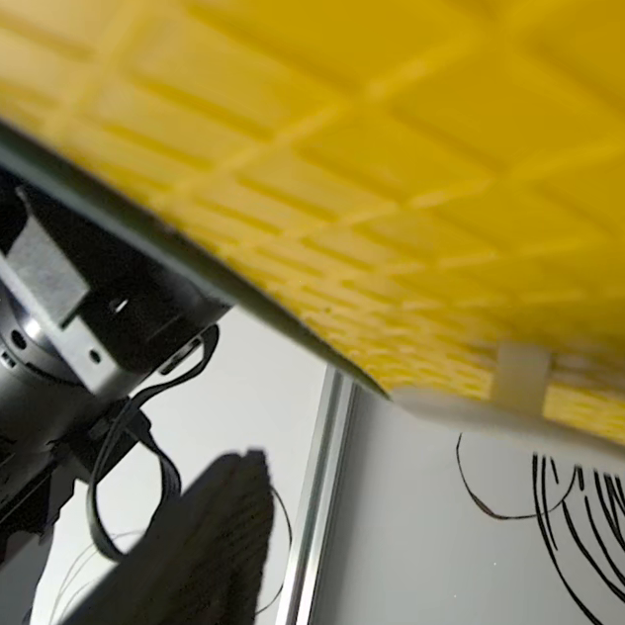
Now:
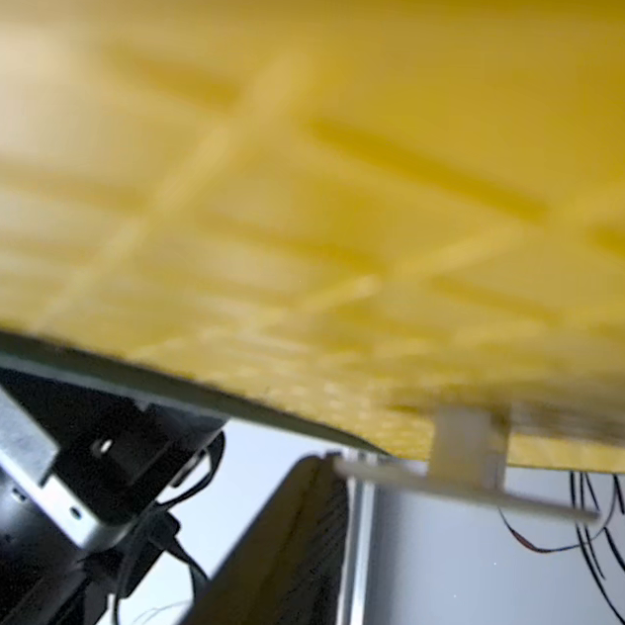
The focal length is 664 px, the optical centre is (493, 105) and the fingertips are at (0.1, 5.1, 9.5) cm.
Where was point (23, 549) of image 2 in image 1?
out of view
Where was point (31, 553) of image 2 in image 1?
[6, 425]
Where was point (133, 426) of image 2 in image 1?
[153, 287]
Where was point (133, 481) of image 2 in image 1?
[149, 339]
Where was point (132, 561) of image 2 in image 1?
[110, 446]
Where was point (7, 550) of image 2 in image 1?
out of view
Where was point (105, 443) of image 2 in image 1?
[121, 303]
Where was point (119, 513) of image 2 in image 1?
[137, 362]
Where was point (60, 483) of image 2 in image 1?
[84, 325]
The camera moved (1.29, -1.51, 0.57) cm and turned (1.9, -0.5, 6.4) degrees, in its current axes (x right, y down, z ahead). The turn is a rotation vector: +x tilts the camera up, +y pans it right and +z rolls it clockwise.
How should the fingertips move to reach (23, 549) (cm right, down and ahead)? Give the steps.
Same point in image 1: out of view, so can't triangulate
Estimated depth ≈ 20.4 cm
Right of the camera ≈ -14.5 cm
Down from the camera ≈ 12.8 cm
Offset = (right, down, depth) − fingertips = (-14.5, 12.8, 20.4) − (0.1, 5.1, 9.5) = (-14.6, 7.7, 10.9) cm
Would the fingertips close on that exact spot? no
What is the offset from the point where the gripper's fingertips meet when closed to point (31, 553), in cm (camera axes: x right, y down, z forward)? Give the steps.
Same point in image 1: (6, 425)
Lens distortion: small, but non-square pixels can throw off triangulation
Estimated depth ≈ 20.5 cm
Right of the camera ≈ -14.3 cm
Down from the camera ≈ 12.9 cm
Offset = (right, down, depth) − fingertips = (-14.3, 12.9, 20.5) − (0.1, 5.1, 9.5) = (-14.4, 7.8, 11.0) cm
Would the fingertips close on that exact spot? no
